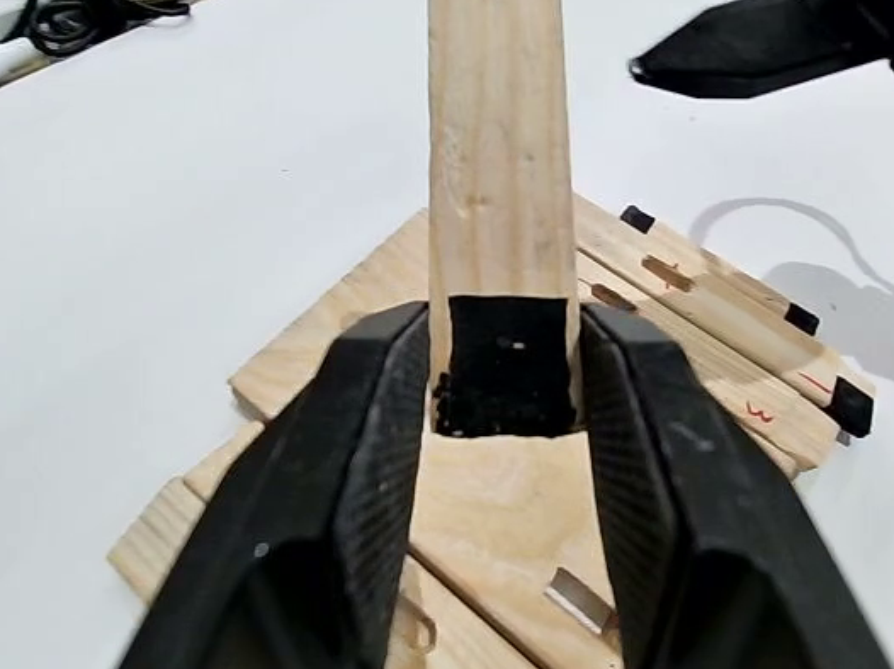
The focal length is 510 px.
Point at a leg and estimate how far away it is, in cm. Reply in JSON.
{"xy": [495, 101], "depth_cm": 10.7}
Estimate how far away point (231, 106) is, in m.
0.355
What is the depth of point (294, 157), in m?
0.341
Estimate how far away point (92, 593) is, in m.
0.214
